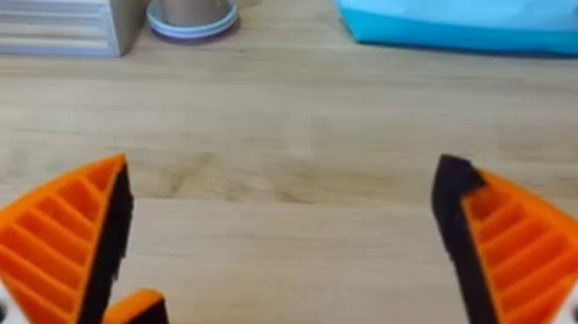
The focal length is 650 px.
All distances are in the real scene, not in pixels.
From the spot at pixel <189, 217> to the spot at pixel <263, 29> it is twenty-three centimetres.
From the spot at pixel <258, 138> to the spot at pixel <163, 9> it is seventeen centimetres.
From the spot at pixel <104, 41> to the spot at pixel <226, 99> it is twelve centimetres.
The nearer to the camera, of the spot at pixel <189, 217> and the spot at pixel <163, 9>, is the spot at pixel <189, 217>.
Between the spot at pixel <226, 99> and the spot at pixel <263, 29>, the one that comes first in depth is the spot at pixel <226, 99>.
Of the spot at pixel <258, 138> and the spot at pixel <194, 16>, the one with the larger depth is the spot at pixel <194, 16>.
